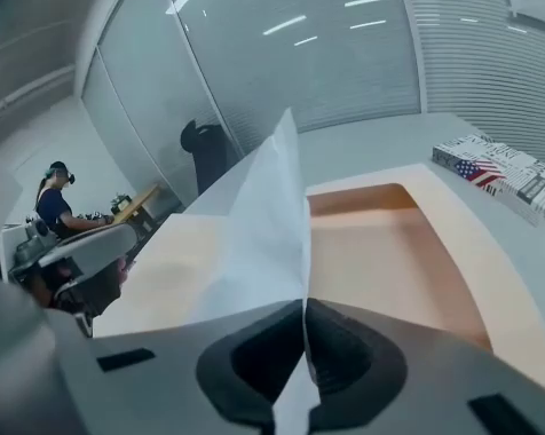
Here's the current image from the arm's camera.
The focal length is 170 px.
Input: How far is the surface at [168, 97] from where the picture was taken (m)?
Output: 1.05
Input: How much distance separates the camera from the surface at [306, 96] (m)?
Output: 0.73
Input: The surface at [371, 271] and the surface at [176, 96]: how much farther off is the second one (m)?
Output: 0.85
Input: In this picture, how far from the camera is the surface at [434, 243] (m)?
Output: 0.16
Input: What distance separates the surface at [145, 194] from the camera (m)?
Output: 1.64
